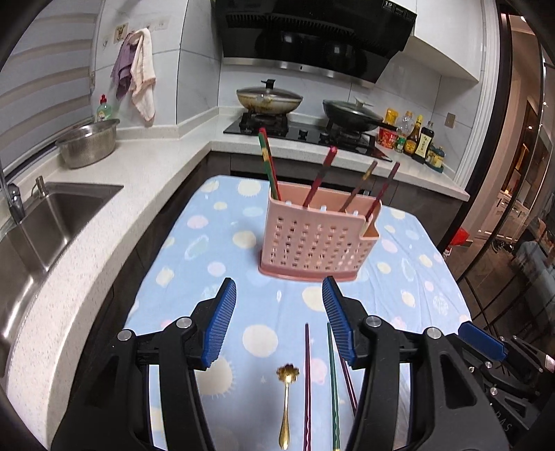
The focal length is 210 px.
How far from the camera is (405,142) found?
106.9cm

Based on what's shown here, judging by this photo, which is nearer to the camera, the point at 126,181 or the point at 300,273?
the point at 300,273

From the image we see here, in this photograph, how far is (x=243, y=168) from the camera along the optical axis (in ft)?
2.607

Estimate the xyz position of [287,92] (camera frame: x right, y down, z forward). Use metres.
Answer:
(0.044, -0.621, 0.865)

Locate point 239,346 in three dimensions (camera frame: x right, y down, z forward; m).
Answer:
(-0.052, 0.162, 0.250)

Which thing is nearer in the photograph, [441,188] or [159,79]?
[159,79]

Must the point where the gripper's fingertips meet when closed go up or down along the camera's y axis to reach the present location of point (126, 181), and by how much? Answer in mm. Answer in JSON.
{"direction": "up", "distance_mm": 143}

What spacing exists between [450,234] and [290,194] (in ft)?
4.082

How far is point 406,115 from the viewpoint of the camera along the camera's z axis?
1058 mm

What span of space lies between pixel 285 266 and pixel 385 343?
0.285 m

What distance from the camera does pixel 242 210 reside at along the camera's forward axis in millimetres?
489

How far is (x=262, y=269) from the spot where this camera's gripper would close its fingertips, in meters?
0.233

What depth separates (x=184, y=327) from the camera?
0.072m

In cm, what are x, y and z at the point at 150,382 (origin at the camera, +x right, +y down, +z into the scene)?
(-16.0, 19.8, 17.6)

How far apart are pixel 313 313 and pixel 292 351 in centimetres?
7.3

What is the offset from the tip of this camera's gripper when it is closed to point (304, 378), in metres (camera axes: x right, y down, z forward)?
(0.034, 0.165, 0.094)

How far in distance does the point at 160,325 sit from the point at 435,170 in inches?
56.40

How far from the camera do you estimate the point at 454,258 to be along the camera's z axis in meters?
1.596

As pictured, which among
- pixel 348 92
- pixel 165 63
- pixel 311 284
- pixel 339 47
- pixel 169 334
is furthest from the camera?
pixel 348 92

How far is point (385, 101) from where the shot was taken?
1.075 meters

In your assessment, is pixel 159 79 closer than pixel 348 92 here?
Yes

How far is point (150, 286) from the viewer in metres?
0.289

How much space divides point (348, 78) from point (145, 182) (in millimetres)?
1164

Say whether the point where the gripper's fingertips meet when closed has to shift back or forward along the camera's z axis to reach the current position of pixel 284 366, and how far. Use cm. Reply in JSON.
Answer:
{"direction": "forward", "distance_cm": 10.2}

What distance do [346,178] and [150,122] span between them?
81.9 centimetres

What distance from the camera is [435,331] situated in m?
0.060

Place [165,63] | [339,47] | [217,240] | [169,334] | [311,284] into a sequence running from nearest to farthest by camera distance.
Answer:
[169,334] < [311,284] < [217,240] < [165,63] < [339,47]
